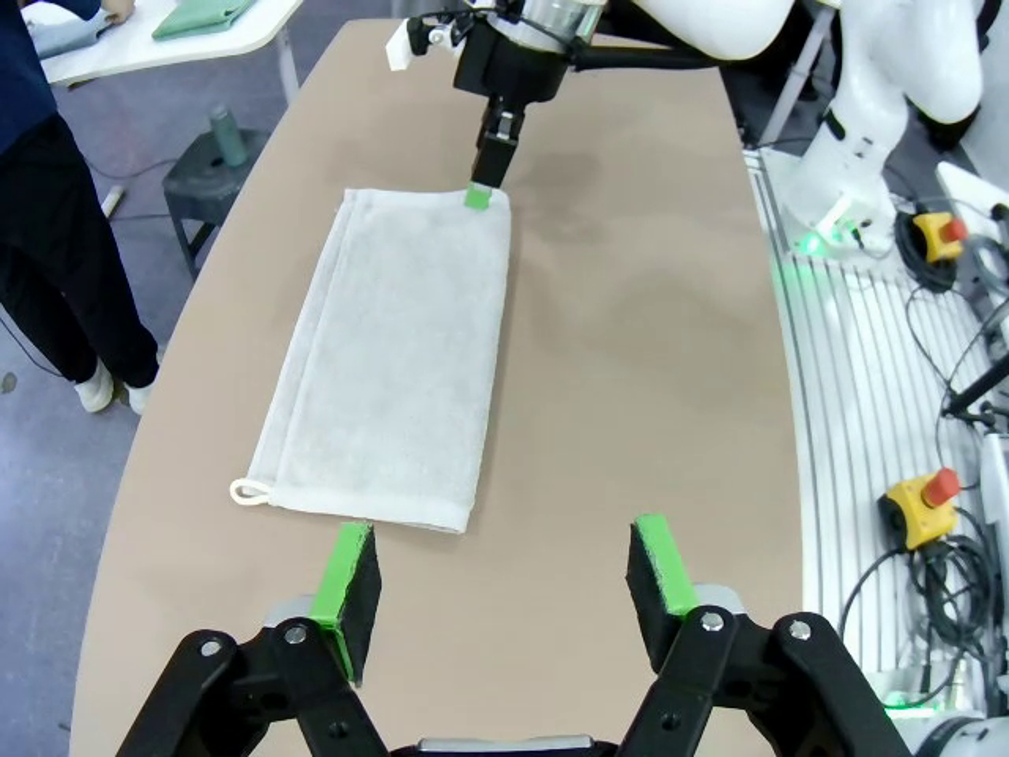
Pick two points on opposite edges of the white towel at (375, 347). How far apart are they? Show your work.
Actual size ~ 18.5 cm
Edge pixels: (293, 336), (493, 365)
Apparent size = sqrt((493 - 293)**2 + (365 - 336)**2) = 202 px
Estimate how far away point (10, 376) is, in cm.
141.7
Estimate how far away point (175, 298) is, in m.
1.569
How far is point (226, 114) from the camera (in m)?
1.131
